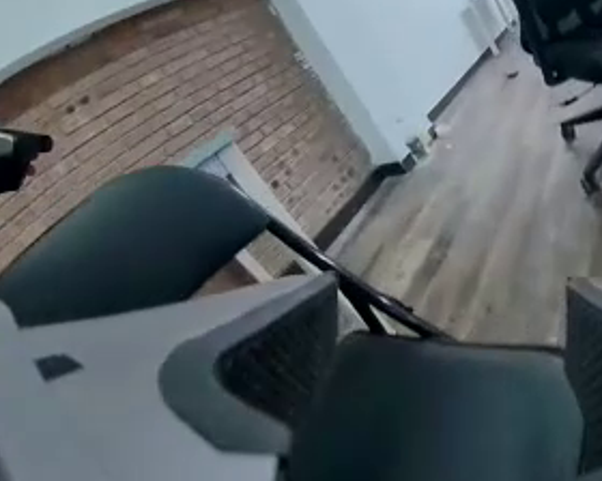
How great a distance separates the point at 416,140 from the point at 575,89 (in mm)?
1002

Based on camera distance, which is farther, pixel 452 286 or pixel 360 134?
pixel 360 134

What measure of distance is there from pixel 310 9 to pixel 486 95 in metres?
1.448

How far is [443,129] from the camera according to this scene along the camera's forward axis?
6.388 feet

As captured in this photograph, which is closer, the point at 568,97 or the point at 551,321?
the point at 551,321

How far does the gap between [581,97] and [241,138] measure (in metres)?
1.763

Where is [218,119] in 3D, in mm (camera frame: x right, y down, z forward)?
(-421, -546, 1576)

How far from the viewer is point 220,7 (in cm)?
150.6

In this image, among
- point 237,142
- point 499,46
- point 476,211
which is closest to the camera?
point 476,211

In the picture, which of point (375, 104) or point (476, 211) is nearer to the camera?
point (476, 211)

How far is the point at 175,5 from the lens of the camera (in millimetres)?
1405

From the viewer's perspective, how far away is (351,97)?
174.9 centimetres

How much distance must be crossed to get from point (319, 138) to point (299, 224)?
0.492m

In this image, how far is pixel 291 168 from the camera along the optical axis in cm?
176.6

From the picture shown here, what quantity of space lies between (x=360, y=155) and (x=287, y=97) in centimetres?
57.4

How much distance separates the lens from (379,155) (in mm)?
1952

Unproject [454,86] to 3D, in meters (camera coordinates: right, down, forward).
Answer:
(1.303, -1.328, 2.435)

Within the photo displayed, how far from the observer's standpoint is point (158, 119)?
4.771ft

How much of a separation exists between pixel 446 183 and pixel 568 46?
93.8 centimetres

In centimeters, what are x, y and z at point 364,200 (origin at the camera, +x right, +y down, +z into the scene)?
(36.6, -22.7, 195.9)

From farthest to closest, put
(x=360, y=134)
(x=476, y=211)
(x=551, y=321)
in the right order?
(x=360, y=134), (x=476, y=211), (x=551, y=321)

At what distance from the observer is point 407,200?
1.630m

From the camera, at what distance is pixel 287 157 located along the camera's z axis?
1.754 m
